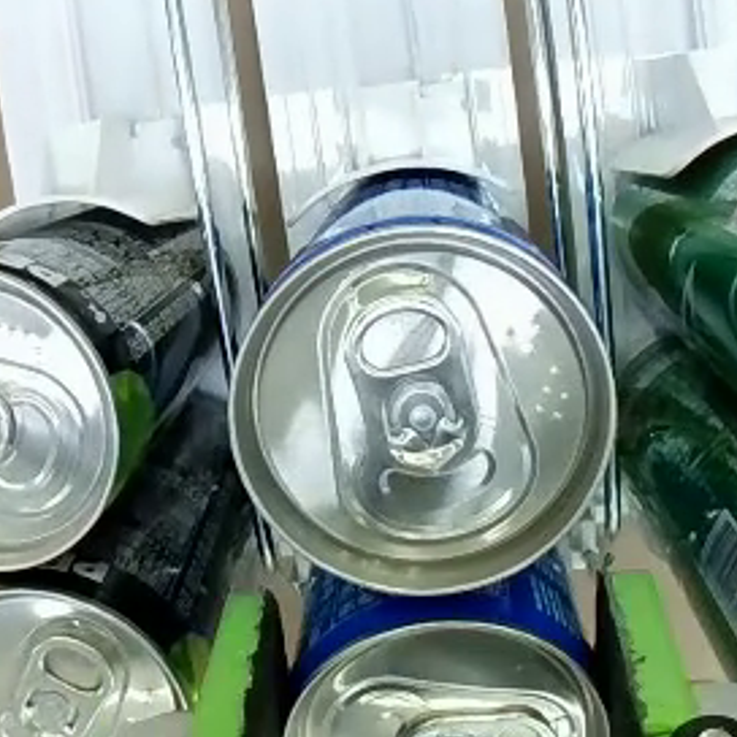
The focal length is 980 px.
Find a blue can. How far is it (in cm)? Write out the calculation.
Pixel: (345, 613)
Endpoints: (305, 632), (575, 610)
Size in the image = √((575 - 305)² + (632 - 610)²) = 271 px
Physical size ≈ 4.2 cm
Distance = focal length · physical size / size in the image = 980 · 4.2 / 271 = 15.2 cm
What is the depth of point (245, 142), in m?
0.25
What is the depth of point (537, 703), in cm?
13.8
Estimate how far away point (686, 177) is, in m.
0.20
